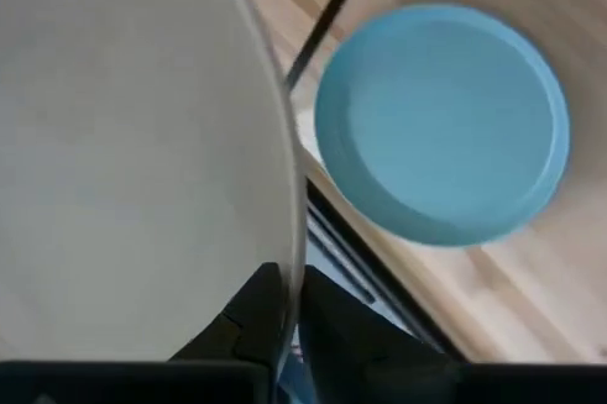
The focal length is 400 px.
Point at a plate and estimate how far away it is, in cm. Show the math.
Pixel: (441, 117)
Endpoints: (315, 125), (569, 125)
Span in the image = 569 - 315 = 254 px
Actual span ≈ 18.1 cm
Distance from the camera = focal length × actual span / span in the image = 400 × 18.1 / 254 = 28.5 cm
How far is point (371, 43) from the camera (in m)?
0.30
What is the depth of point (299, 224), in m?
0.10
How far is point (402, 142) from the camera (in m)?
0.33
